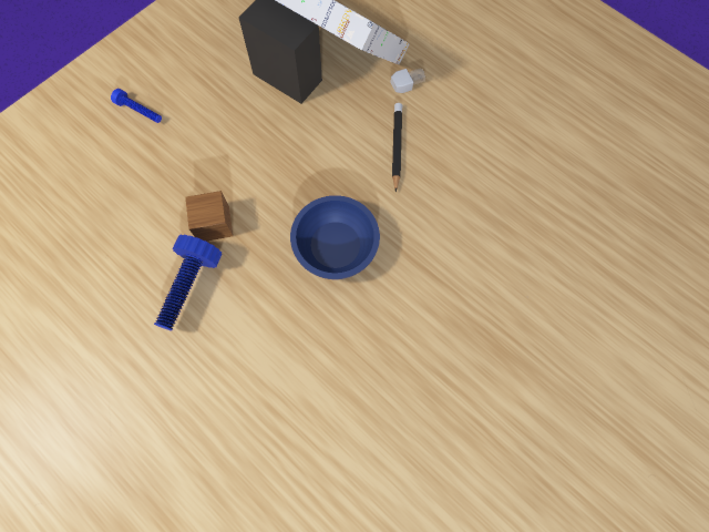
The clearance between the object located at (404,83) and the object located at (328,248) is 14 cm.
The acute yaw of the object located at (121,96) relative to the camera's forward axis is 62 deg.
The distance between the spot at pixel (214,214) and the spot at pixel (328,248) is 10 cm.
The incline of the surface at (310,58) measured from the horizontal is 90 deg.
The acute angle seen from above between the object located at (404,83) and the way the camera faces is 65 deg.
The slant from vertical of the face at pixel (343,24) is 50 deg.
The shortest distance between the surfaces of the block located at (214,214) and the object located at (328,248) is 5 cm.
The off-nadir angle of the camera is 19 deg.
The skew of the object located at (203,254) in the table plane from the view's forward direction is 15 deg.
